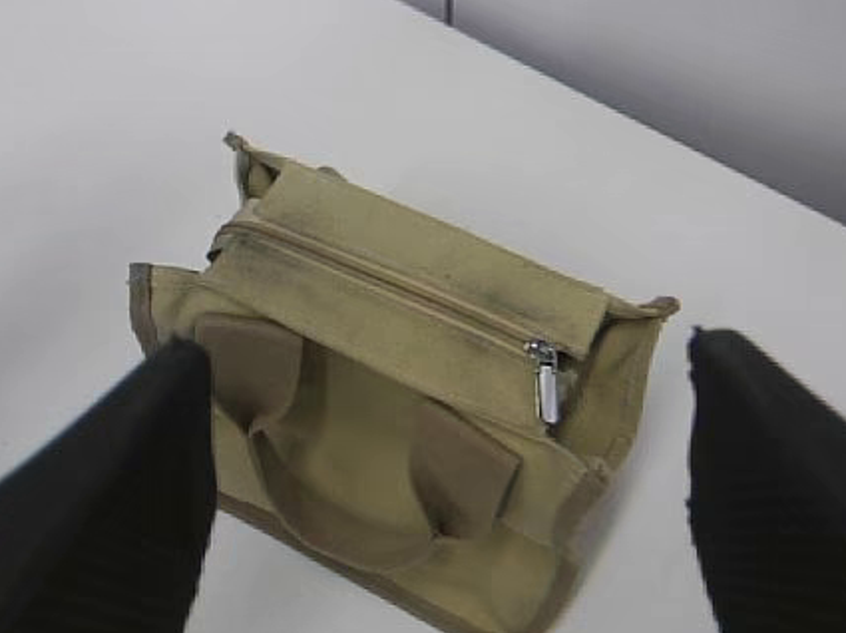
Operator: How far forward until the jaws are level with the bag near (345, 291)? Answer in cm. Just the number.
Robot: 30.0
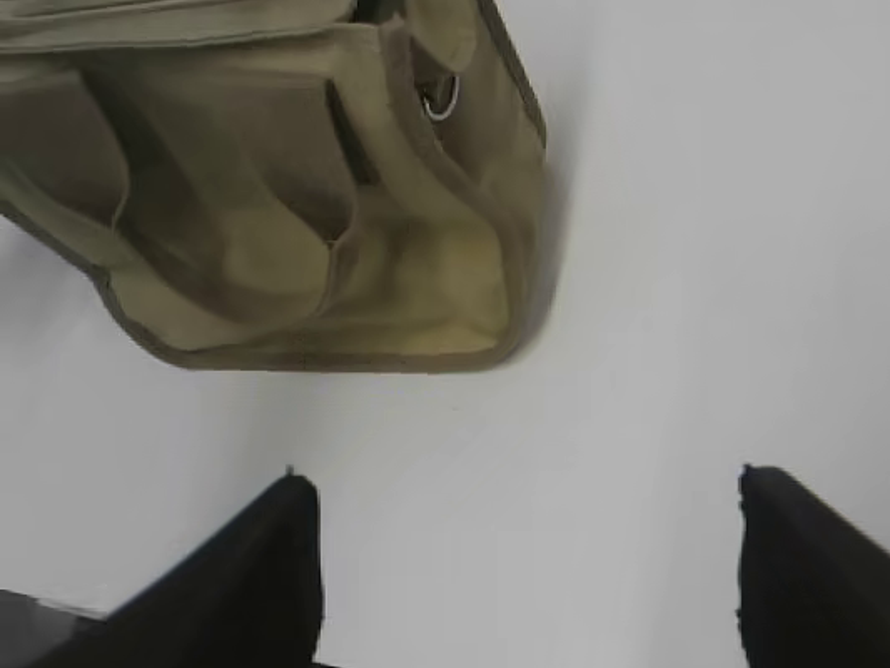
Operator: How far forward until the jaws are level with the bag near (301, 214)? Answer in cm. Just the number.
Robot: 25.8
